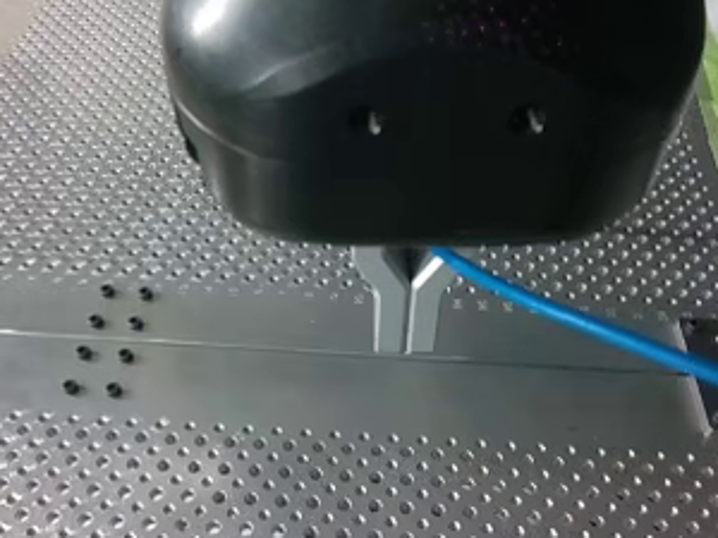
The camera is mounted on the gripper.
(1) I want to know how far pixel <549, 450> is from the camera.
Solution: 49 centimeters.
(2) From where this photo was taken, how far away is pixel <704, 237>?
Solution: 64 centimeters.
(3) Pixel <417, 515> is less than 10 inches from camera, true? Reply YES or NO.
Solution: NO.
